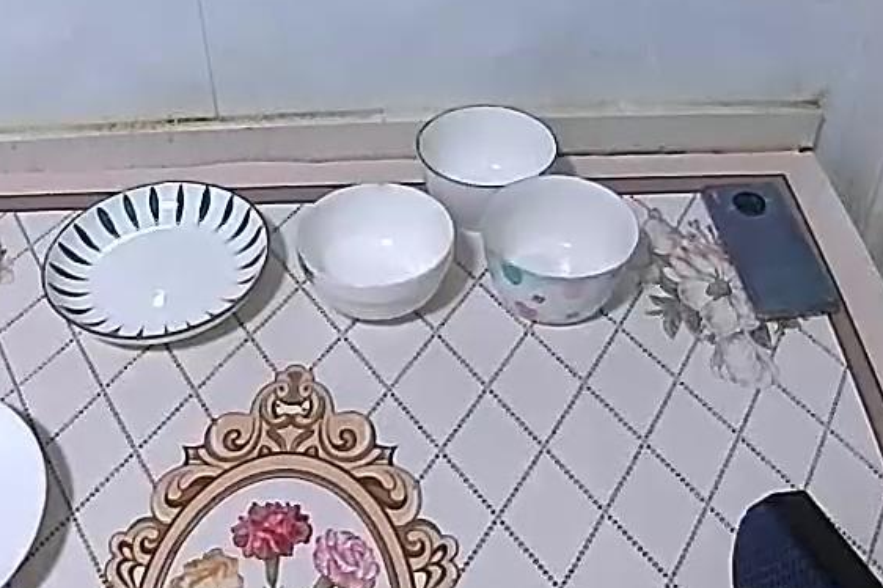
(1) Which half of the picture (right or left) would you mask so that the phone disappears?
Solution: Right
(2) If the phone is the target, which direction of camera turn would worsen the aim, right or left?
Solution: Left
